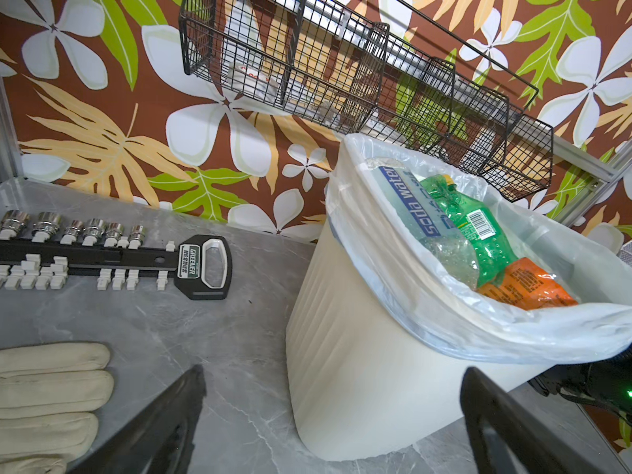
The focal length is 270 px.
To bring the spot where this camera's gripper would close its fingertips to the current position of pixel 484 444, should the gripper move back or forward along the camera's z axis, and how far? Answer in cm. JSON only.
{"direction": "back", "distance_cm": 1.7}

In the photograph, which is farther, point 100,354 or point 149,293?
point 149,293

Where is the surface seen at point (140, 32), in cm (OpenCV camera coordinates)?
(-25.4, -27.9, 39.8)

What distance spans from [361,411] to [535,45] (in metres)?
0.617

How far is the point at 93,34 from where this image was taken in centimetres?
39.7

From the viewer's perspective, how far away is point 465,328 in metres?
0.140

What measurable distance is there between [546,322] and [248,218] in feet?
1.798

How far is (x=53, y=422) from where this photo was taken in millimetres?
261

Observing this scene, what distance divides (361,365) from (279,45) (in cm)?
44.1

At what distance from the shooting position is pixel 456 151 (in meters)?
0.556

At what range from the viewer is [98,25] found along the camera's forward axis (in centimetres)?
39.1

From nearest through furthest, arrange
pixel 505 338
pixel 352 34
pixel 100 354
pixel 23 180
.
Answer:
pixel 505 338
pixel 100 354
pixel 352 34
pixel 23 180

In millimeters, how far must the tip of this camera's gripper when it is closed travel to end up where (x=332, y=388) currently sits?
178

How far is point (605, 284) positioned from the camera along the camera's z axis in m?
0.221

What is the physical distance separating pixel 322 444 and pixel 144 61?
551mm

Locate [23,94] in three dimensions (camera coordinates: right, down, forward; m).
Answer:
(-0.448, -0.205, 0.433)

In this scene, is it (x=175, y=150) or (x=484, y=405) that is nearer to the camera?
(x=484, y=405)

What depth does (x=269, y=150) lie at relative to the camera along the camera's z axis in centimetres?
51.9

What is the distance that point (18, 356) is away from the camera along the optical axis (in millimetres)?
286

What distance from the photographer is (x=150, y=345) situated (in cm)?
35.0

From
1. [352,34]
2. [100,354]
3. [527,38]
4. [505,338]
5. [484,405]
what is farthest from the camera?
[527,38]

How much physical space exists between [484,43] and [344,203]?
0.448m

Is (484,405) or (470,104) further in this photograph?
(470,104)

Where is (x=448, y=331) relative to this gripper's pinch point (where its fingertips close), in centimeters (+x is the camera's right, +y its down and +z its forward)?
(7.1, 0.0, 5.3)

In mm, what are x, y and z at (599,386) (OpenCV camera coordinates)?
(335, 166, 296)

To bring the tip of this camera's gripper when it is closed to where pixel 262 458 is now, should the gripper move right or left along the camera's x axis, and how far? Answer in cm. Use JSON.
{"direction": "left", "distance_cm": 6.4}

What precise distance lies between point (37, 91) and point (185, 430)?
582mm
